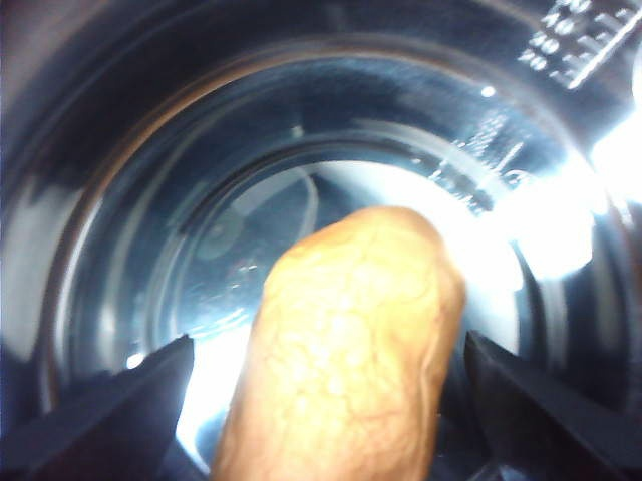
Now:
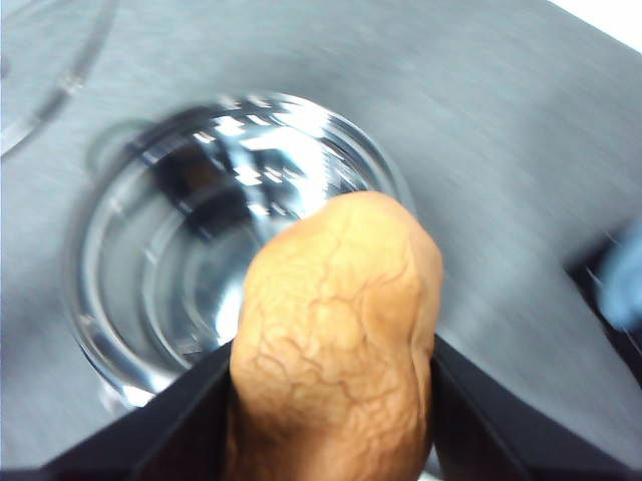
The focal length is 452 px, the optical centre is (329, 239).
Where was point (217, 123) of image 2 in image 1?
out of view
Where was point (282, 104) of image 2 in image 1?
out of view
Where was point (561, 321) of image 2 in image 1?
out of view
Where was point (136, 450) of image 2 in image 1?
on the gripper
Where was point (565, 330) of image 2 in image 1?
out of view
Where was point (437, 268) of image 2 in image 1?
moved
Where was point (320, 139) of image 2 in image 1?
out of view
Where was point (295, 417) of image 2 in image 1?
moved
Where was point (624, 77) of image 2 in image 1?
out of view
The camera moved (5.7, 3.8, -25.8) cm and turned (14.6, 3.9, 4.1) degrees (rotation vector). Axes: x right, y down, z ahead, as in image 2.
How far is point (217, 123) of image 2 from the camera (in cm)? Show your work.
In image 1: out of view, so can't triangulate
Depth by eye ≈ 36.1 cm
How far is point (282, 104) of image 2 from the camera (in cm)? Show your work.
In image 1: out of view, so can't triangulate
Depth by eye ≈ 33.9 cm
